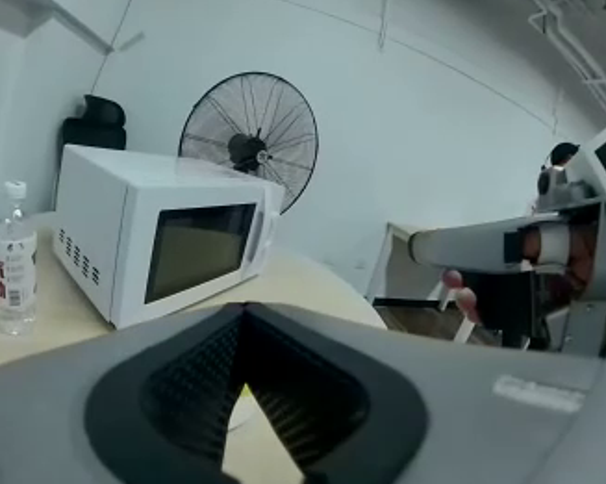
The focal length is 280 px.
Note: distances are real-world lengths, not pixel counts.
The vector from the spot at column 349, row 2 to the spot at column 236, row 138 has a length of 1.4 meters.
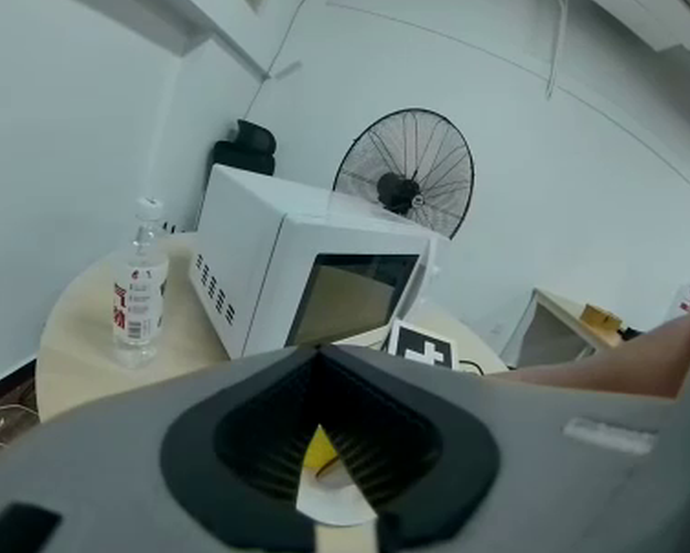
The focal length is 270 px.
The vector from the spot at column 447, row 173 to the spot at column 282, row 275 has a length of 1.1 meters.
